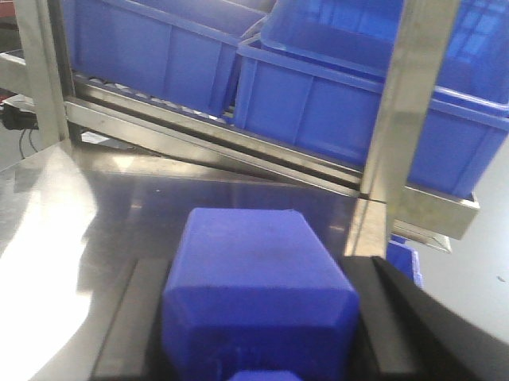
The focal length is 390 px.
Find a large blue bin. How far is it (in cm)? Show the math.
Position in the image: (258, 298)
Endpoints: (163, 294), (356, 294)
Span in pixels = 356 - 163 = 193 px
True span ≈ 4.1 cm
Depth = focal length * true span / span in pixels = 390 * 4.1 / 193 = 8.3 cm
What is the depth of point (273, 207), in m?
0.598
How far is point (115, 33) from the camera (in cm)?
76.2
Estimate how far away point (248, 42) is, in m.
0.675
